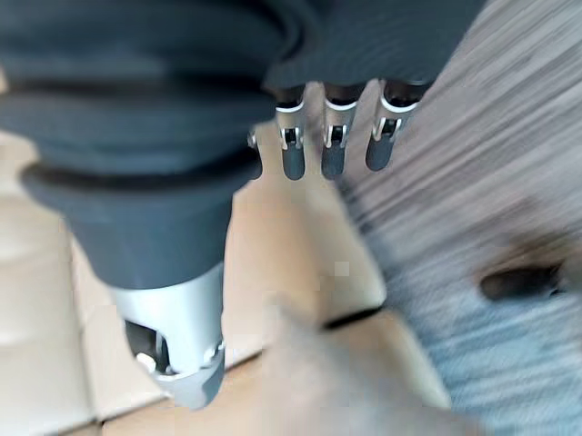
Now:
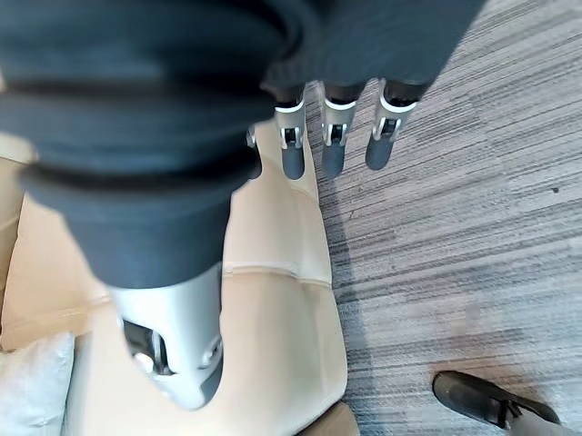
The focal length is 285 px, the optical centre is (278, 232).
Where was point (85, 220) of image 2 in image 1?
on the gripper
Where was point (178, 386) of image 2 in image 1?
on the gripper
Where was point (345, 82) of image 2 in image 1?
on the gripper
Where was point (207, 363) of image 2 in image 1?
on the gripper
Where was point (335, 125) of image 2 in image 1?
on the gripper
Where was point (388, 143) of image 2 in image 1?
on the gripper
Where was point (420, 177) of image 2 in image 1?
hidden
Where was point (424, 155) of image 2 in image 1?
hidden
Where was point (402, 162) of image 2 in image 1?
hidden
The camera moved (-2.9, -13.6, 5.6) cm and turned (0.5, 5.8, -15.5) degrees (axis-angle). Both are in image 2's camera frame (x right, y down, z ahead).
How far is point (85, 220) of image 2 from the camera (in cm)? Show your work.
In image 1: it moves with the camera, so can't triangulate
Depth by eye ≈ 5.0 cm
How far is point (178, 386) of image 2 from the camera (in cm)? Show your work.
In image 1: it moves with the camera, so can't triangulate
Depth by eye ≈ 8.1 cm
